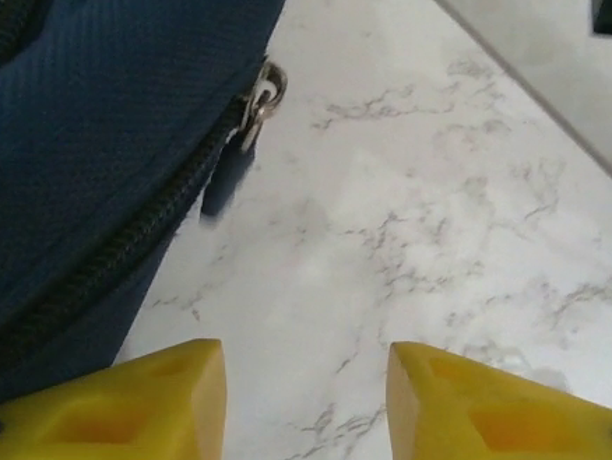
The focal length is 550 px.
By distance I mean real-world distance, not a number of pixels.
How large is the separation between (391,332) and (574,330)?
0.120 meters

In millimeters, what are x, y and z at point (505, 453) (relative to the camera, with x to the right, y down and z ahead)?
(22, 24, 61)

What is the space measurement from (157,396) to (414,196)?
0.260m

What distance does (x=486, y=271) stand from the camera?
30.7cm

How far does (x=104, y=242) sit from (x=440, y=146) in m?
0.304

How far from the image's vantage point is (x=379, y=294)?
0.272 m

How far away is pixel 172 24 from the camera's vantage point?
0.067 metres

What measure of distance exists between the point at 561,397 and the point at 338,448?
0.167m

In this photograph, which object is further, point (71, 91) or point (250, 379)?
point (250, 379)

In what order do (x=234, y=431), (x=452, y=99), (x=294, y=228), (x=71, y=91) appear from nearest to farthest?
(x=71, y=91) → (x=234, y=431) → (x=294, y=228) → (x=452, y=99)

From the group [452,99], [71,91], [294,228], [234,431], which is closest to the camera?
[71,91]

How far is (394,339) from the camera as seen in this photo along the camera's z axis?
0.858ft

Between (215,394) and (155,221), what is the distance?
0.034 metres

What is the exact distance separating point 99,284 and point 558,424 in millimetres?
61

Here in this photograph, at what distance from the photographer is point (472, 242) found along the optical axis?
31.5 cm

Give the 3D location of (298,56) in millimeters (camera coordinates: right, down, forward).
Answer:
(-5, -110, 341)

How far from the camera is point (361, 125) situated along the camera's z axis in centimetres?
33.0

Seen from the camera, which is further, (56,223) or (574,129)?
(574,129)

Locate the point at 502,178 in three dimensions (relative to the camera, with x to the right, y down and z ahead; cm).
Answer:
(12.8, -3.4, 35.6)

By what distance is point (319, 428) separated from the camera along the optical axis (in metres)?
0.226

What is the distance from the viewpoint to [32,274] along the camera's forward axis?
64mm

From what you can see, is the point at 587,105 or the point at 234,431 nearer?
the point at 234,431

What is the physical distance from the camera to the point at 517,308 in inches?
11.89
